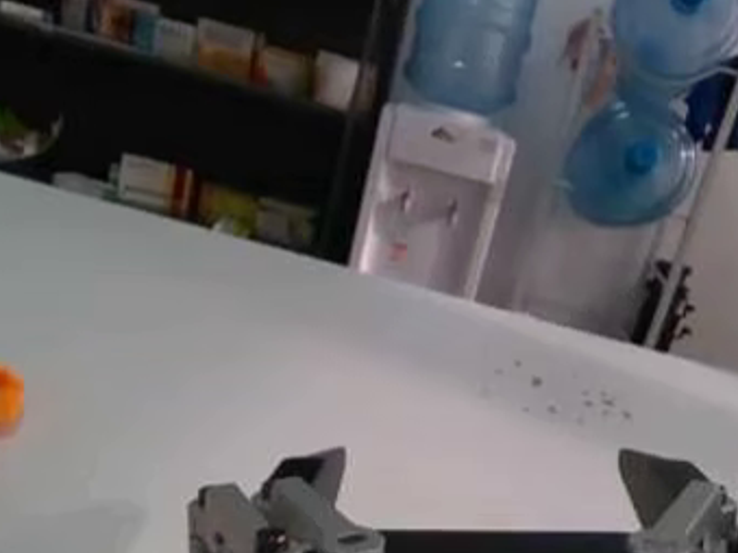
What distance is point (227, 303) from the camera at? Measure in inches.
21.6 in
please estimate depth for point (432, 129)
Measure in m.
1.531 m
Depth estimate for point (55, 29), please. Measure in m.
1.779 m
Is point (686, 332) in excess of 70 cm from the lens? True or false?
True
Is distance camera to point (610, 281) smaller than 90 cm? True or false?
False
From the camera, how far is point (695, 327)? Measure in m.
1.908 m
